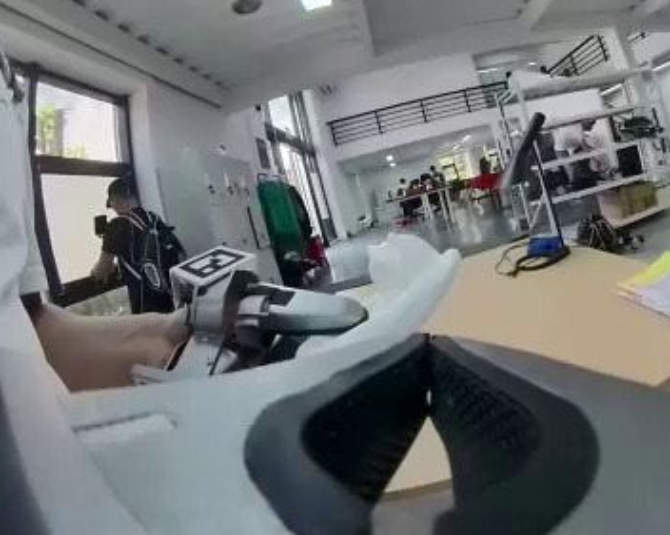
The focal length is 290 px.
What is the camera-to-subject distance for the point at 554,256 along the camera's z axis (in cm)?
70.2

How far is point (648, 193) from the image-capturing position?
163.4cm

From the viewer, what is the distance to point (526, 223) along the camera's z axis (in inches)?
98.61

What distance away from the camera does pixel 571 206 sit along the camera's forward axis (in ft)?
8.013

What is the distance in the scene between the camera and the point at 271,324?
0.201 metres

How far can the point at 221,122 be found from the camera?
289.3cm

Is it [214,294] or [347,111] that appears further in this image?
[347,111]

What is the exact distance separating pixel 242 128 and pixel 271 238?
1.383 meters

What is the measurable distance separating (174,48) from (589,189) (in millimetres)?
3726

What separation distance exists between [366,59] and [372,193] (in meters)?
2.121

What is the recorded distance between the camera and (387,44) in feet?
7.386

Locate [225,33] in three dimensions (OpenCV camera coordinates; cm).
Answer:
(-98.6, -171.4, 184.6)

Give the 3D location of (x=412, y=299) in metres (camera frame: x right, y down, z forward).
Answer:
(0.046, 0.021, 0.175)

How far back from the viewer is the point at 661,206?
157.3cm

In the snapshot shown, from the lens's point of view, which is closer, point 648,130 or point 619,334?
point 619,334

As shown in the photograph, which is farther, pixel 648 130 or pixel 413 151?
pixel 413 151

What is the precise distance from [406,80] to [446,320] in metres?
3.903

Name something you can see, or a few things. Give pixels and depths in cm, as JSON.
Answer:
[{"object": "soap dish", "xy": [394, 275], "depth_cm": 19.4}]
